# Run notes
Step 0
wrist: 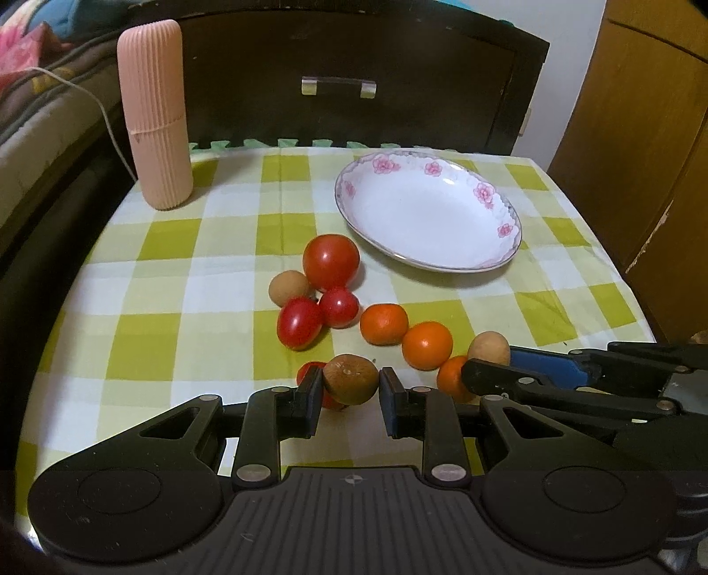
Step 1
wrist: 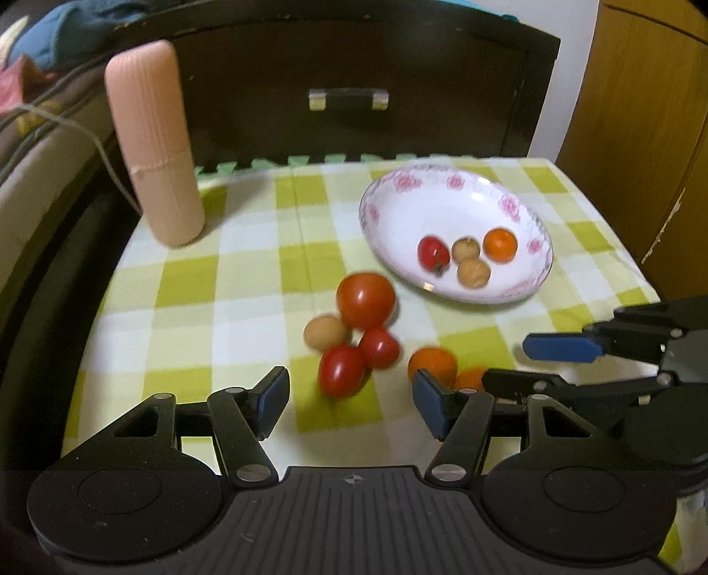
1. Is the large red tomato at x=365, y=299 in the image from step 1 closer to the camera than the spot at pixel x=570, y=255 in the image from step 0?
yes
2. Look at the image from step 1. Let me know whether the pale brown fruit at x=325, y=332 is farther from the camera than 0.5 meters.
no
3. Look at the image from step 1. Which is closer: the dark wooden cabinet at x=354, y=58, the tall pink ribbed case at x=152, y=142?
the tall pink ribbed case
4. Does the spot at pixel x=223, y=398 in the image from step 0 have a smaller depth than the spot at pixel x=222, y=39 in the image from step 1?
yes
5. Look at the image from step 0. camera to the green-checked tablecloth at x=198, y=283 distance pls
0.245 meters
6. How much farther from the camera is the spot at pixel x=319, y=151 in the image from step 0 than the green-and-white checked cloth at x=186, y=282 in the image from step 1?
0.124 meters
